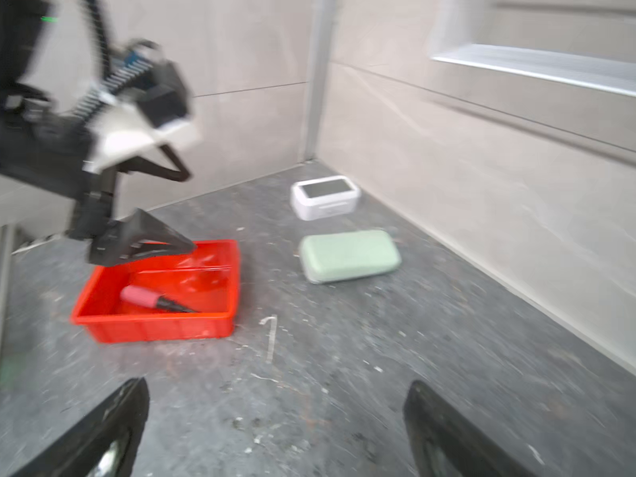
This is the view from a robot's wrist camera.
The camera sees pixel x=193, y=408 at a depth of eleven inches.
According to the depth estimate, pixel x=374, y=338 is sixteen inches from the camera.
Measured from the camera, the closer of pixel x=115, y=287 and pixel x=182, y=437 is pixel x=182, y=437.
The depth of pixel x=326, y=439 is twelve inches.
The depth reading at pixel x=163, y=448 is ten inches.
